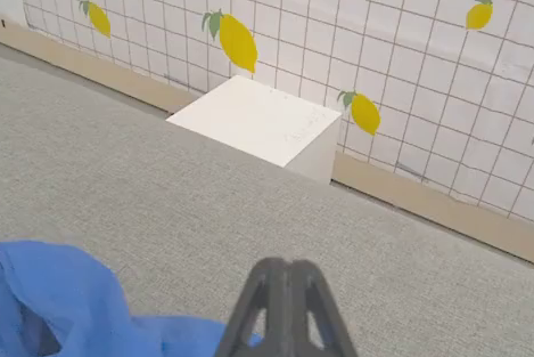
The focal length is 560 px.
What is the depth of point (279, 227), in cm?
36.4
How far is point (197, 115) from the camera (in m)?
0.853
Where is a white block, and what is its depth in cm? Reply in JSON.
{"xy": [252, 116], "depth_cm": 86.2}
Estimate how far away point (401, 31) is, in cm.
76.2
